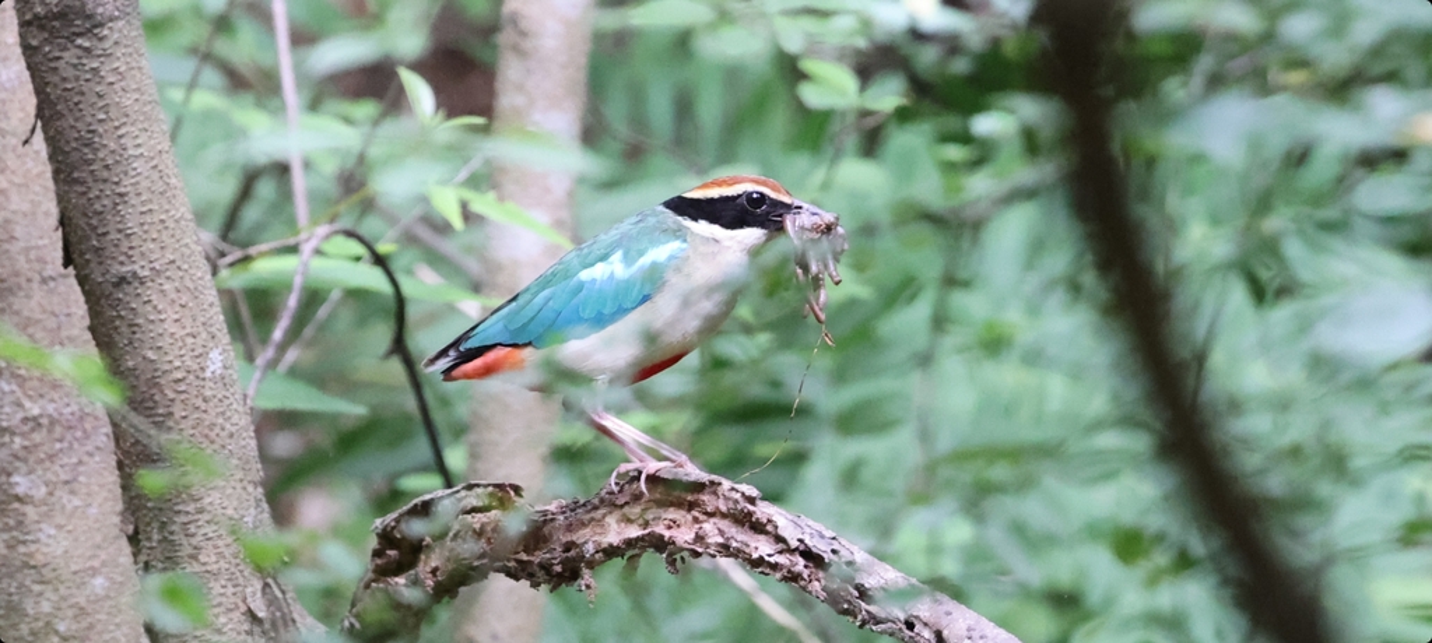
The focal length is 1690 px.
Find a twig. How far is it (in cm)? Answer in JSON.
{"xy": [393, 348], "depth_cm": 83.7}
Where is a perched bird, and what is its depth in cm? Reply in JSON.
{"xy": [629, 297], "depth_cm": 76.3}
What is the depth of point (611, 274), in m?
0.769
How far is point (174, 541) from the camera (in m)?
0.681
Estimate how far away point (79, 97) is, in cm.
65.4
